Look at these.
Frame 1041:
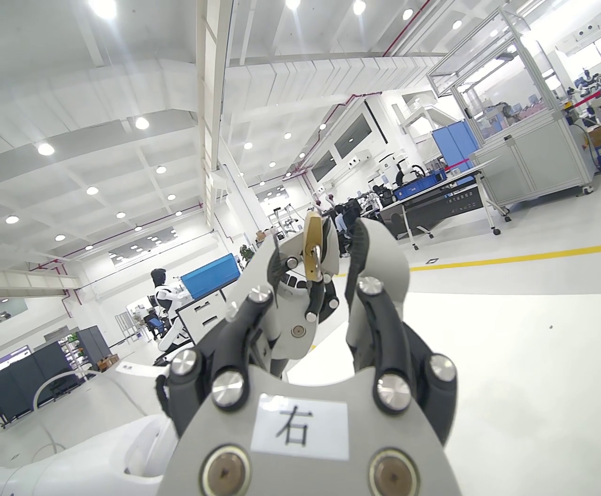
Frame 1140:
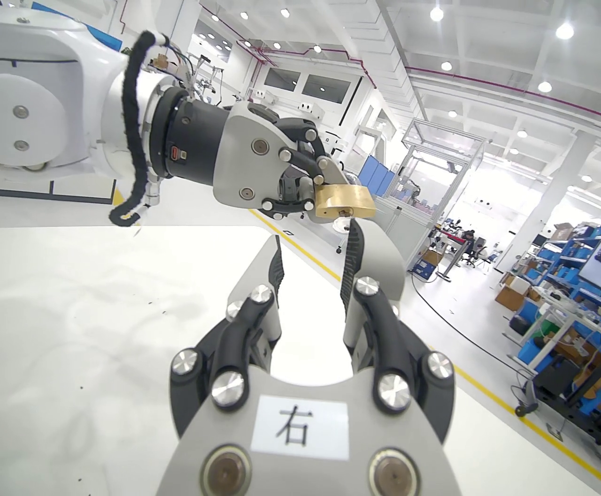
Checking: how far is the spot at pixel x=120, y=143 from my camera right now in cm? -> 16.2
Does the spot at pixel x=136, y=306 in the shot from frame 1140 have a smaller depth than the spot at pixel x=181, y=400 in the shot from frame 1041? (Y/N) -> N
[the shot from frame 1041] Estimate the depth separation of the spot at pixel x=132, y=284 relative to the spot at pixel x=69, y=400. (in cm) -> 247.6
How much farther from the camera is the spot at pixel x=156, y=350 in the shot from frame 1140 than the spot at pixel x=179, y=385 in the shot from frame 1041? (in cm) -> 18.8
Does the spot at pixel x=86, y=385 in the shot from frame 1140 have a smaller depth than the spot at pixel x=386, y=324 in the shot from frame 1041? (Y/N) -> N
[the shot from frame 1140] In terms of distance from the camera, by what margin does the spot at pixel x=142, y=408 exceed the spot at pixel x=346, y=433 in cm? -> 14.8
